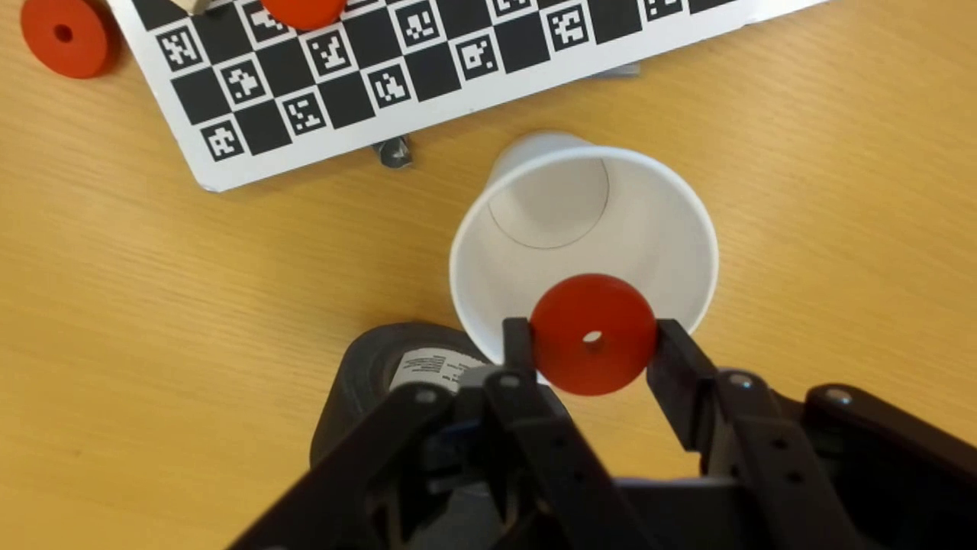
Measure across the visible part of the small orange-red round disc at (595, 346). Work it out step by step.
Real span ≈ 3.6 cm
Endpoints: (589, 274), (599, 394)
Span in pixels = √((599 - 589)² + (394 - 274)²) = 120 px
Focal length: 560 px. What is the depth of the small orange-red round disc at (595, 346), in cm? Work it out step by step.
Distance from the camera = focal length × real span / span in pixels = 560 × 3.6 / 120 = 16.8 cm
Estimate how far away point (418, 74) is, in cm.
24.2
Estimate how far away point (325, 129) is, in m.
0.250
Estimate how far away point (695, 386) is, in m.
0.133
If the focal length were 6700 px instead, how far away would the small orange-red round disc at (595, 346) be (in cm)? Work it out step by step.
Distance from the camera = focal length × real span / span in pixels = 6700 × 3.6 / 120 = 201.0 cm
